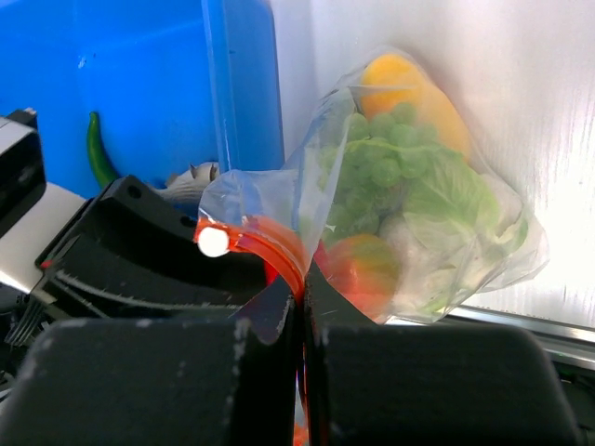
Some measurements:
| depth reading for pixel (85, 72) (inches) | 20.4 |
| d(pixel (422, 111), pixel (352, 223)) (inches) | 4.6 |
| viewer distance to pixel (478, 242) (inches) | 11.4 |
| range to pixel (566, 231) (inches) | 11.3 |
